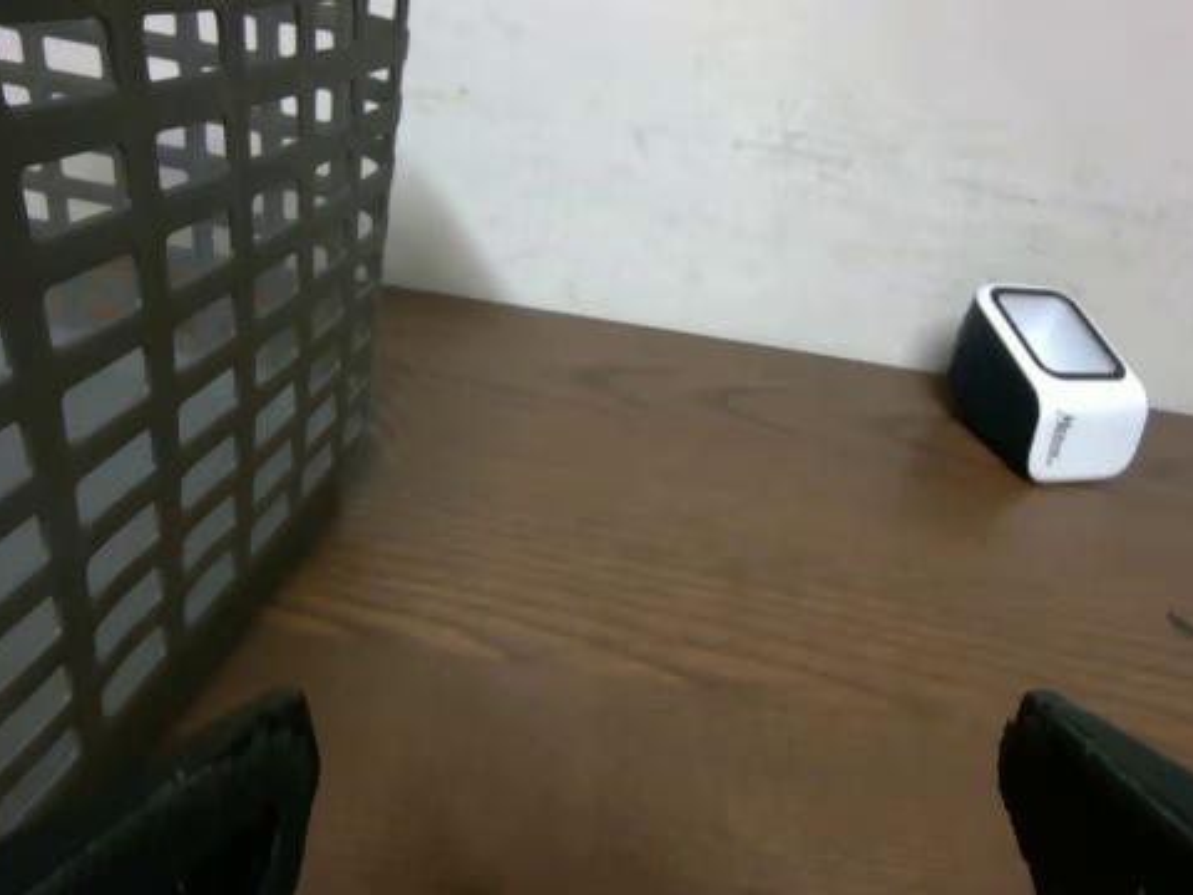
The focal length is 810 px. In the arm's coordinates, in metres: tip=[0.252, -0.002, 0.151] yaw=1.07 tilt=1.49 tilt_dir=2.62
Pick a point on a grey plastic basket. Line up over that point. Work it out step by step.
Grey plastic basket: at (78, 374)
Spot straight below the gripper: below the image
Error right in the image: about -0.117 m
Error up in the image: about 0.084 m
Image right, in the arm's axes = (cos(yaw), sin(yaw)) = (cos(1.07), sin(1.07)) = (0.480, 0.877)
Image up, in the arm's axes = (-sin(yaw), cos(yaw)) = (-0.877, 0.480)
Move = error right * image right + error up * image up = -0.117 * (0.480, 0.877) + 0.084 * (-0.877, 0.480) = (-0.130, -0.062) m
New position = tip + move = (0.252, -0.002) + (-0.130, -0.062) = (0.122, -0.064) m
Length of the move = sqrt((-0.130)^2 + (-0.062)^2) = 0.144 m
Lined up already (within 0.02 m)? 0.144 >= 0.02, so no
